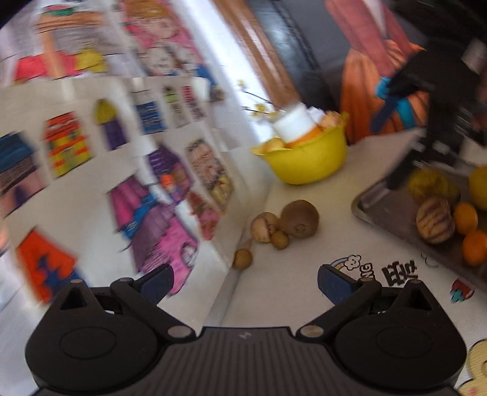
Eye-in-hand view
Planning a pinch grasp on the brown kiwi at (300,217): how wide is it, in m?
0.053
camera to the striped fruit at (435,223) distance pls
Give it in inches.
6.3
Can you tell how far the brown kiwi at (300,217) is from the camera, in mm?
293
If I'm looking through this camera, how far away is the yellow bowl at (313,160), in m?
0.391
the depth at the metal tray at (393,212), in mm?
254
